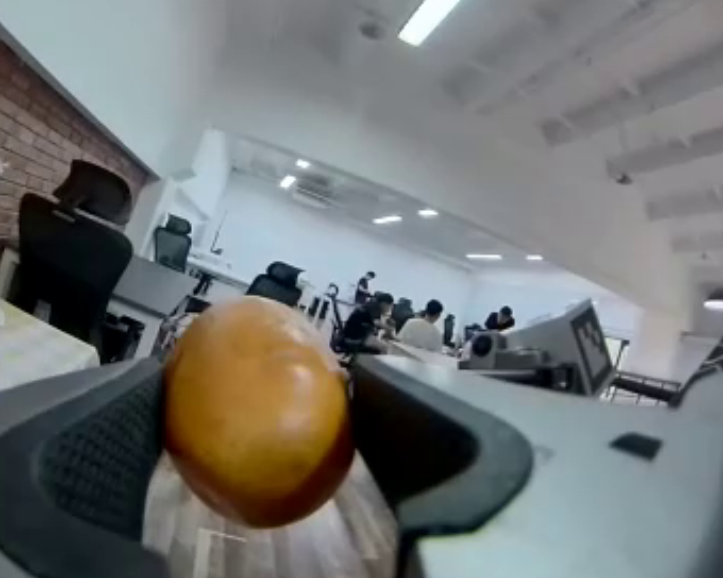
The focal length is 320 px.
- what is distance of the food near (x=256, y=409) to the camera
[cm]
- That's 7.7 cm.
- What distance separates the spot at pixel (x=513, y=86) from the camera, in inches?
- 115.3 in.
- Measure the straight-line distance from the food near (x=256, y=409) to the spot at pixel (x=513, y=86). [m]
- Roughly 3.873 m.
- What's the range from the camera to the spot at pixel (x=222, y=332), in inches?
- Close to 3.3 in.
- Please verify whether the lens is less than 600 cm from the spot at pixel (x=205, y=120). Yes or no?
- Yes.
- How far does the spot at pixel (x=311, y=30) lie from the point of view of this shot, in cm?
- About 241.4 cm from the camera.
